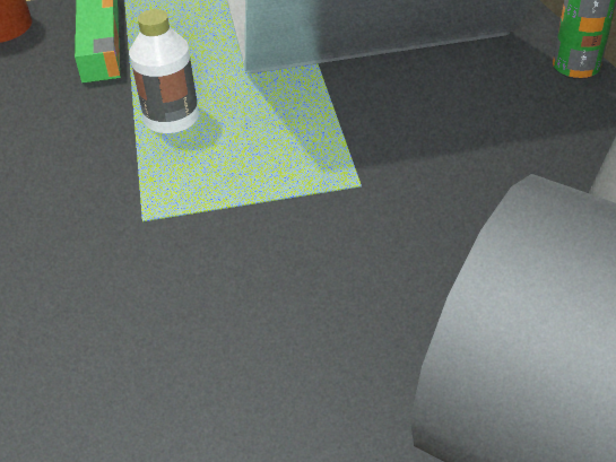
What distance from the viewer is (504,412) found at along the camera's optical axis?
0.848 feet

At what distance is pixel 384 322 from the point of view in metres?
0.732

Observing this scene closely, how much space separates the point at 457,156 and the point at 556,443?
0.648m

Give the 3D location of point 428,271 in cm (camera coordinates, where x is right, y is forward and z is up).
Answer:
(10.8, 77.1, -3.6)

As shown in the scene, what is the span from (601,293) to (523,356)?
1.15 inches

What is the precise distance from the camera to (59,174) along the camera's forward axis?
2.907ft

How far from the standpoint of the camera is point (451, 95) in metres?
0.955

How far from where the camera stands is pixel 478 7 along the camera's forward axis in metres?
0.934

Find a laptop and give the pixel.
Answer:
[375,7]

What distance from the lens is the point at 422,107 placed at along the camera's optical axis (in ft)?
3.087

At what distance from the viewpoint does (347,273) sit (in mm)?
773

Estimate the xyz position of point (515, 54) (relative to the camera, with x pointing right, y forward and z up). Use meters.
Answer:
(0.242, 1.005, 0.205)

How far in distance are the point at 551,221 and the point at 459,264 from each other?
1.670ft

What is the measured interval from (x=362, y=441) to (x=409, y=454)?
0.121ft

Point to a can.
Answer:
[587, 17]

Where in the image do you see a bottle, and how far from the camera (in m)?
(163,75), 0.873 m

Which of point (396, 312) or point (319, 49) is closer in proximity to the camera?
point (396, 312)

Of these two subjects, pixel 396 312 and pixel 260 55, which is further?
pixel 260 55

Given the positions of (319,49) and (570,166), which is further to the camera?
(319,49)

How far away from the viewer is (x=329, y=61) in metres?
1.004
